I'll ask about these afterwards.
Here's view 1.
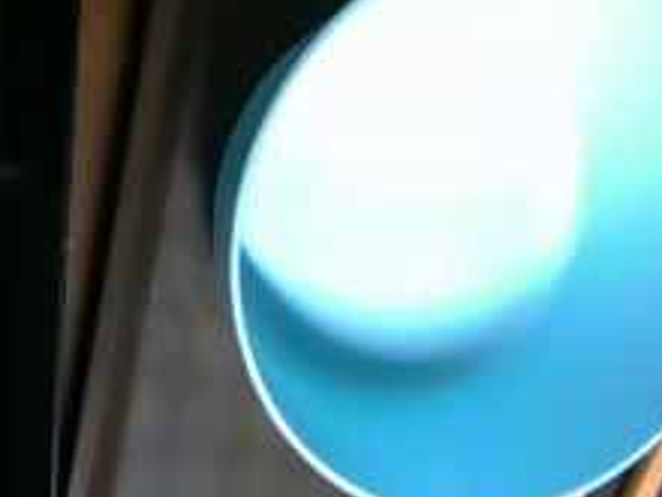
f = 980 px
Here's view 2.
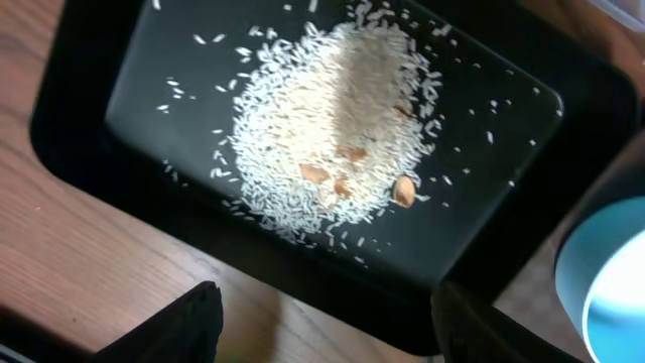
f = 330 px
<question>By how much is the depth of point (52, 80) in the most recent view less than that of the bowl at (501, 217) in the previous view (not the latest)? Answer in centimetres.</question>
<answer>9.4 centimeters</answer>
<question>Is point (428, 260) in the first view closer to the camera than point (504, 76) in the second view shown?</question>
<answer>nope</answer>
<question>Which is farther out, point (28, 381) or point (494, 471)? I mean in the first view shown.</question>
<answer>point (494, 471)</answer>
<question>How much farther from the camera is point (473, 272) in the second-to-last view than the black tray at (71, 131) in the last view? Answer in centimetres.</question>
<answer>6.9 centimeters</answer>
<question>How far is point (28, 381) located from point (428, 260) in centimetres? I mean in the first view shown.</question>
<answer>approx. 10.5 centimeters</answer>
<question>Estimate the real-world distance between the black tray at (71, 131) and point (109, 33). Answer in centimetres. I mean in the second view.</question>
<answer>approx. 6.1 centimeters</answer>
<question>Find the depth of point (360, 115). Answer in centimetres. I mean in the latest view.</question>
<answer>approx. 19.3 centimeters</answer>
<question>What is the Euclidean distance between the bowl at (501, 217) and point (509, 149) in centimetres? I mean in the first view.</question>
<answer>approx. 1.7 centimeters</answer>
